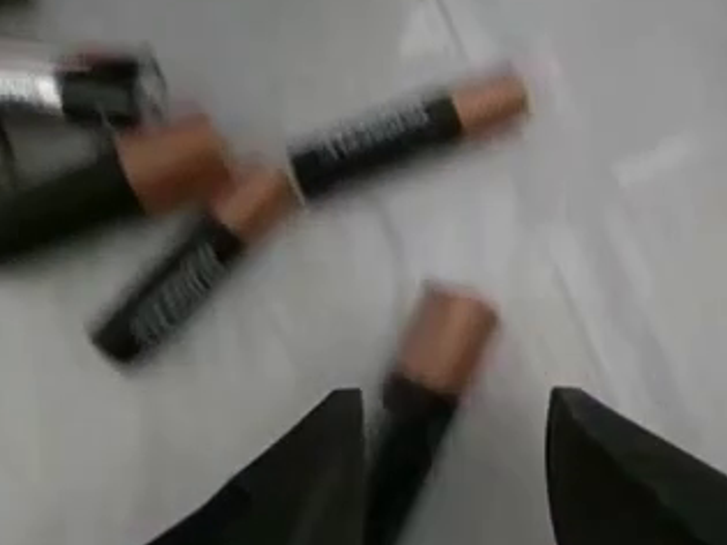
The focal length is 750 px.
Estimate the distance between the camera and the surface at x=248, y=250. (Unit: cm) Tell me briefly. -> The surface at x=248, y=250 sits about 12.6 cm away.
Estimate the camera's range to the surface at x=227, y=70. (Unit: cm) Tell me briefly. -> I'd say 13.7 cm.
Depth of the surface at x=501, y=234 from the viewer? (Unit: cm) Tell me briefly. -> Estimated at 12.6 cm.
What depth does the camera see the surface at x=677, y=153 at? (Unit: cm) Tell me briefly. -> Approximately 12.7 cm.
